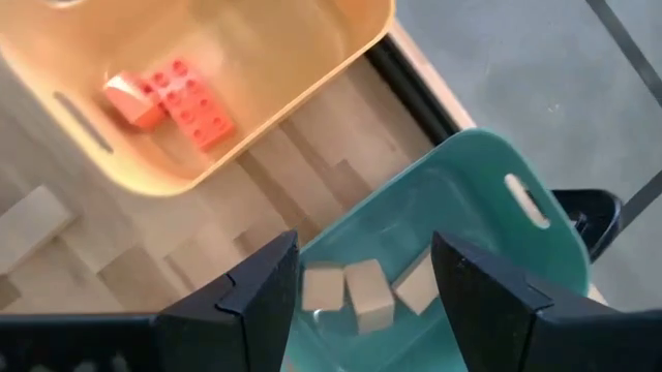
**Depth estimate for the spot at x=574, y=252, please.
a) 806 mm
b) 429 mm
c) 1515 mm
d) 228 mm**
d

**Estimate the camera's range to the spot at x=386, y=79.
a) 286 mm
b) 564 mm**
a

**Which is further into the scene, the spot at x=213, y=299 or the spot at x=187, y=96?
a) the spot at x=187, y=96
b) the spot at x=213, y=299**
a

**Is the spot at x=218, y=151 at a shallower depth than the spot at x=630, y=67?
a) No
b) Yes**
b

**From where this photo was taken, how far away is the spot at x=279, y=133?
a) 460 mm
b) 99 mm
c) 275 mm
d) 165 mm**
c

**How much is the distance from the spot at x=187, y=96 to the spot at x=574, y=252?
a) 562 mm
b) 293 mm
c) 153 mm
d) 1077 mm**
b

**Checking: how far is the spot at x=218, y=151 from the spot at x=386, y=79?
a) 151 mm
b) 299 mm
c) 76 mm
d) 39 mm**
a

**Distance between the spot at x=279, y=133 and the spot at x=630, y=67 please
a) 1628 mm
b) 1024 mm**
a

